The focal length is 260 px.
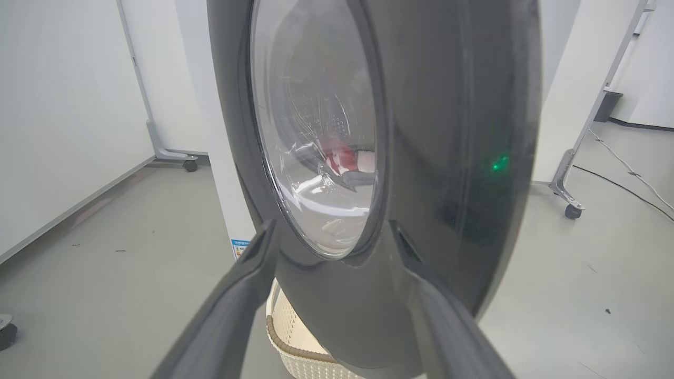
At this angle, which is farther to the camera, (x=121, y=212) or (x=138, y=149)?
(x=138, y=149)

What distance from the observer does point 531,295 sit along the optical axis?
658mm

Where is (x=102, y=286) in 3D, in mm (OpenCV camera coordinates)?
(-603, 210, 634)

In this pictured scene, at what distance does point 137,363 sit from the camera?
47.9 centimetres

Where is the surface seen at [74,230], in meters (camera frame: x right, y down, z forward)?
(-0.876, 0.088, 0.815)

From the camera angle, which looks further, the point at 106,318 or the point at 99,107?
the point at 99,107

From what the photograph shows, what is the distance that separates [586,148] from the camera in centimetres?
171.7

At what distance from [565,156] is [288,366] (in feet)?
4.09

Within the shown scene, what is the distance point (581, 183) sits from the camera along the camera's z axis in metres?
1.25

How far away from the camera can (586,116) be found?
35.66 inches

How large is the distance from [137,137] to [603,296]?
169.9cm

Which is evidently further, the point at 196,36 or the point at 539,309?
the point at 539,309

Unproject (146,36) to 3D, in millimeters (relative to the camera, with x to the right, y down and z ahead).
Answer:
(-724, -637, 926)

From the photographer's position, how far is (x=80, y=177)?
32.23 inches

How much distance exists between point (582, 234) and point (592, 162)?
95.8cm

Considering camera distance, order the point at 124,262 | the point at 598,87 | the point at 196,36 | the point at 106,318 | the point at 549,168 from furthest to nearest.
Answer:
the point at 549,168, the point at 598,87, the point at 124,262, the point at 106,318, the point at 196,36

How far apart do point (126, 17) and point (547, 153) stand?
1706 millimetres

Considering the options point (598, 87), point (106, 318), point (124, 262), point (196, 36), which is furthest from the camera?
point (598, 87)

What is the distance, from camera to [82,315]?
56.0 centimetres

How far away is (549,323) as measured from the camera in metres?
0.59

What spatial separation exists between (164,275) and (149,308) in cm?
10.7

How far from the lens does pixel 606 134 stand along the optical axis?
2063 mm

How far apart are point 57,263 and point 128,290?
0.28 m
